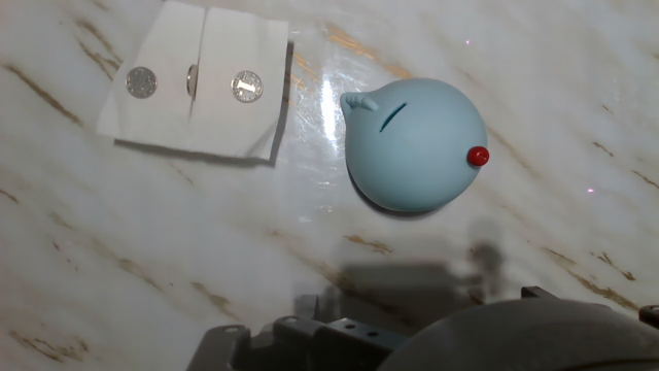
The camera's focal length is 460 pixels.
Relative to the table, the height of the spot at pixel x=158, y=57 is 50mm.
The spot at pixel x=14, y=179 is 0mm above the table.
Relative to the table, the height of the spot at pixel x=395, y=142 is 105mm.
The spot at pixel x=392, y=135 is 104mm above the table.
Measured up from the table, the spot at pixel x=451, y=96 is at 94mm.
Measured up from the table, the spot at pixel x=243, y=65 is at 49mm.
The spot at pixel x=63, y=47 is 0mm above the table.
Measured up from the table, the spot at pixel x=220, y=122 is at 49mm.
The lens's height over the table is 426mm.
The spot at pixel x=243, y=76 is 49mm above the table.
